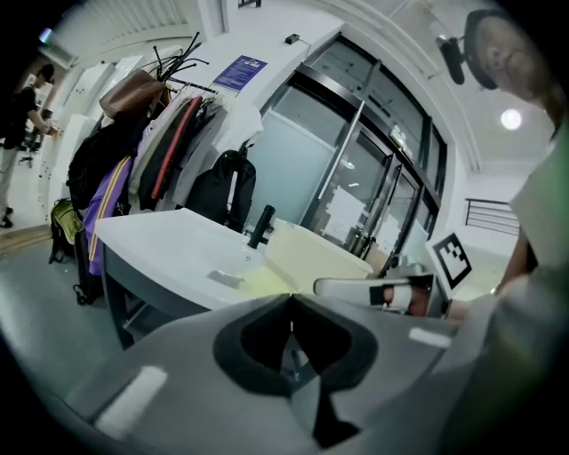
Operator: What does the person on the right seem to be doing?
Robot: Possibly handling or testing a gripper device.
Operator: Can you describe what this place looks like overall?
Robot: This is an indoor space seen through a wide, distorted lens, with a white-topped table in the middle and glass doors behind it. Coats and bags hang on a rack to the left, where another person stands in the background. A person wearing a dark cap is close to the camera on the right.
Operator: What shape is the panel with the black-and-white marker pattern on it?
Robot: It looks like a flat square, tilted at an angle.
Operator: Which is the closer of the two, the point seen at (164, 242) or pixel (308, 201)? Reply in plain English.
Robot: Pretty sure it's the point seen at (164, 242).
